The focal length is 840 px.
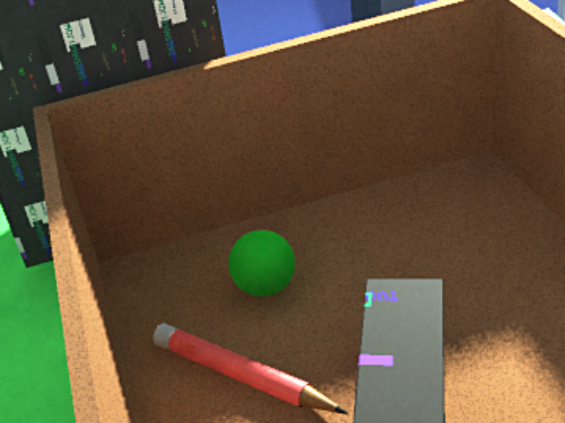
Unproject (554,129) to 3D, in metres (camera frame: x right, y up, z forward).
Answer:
(0.160, 0.048, 0.510)

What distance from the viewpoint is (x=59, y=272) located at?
0.36m

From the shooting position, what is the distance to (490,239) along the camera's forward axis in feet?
1.72

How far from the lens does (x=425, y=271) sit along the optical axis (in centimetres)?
50.9

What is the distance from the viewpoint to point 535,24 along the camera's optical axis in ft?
1.63

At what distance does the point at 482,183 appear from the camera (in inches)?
22.53

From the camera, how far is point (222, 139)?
0.53 meters

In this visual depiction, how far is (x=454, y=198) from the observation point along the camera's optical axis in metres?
0.56

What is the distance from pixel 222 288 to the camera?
0.52 meters

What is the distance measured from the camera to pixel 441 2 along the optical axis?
20.86 inches
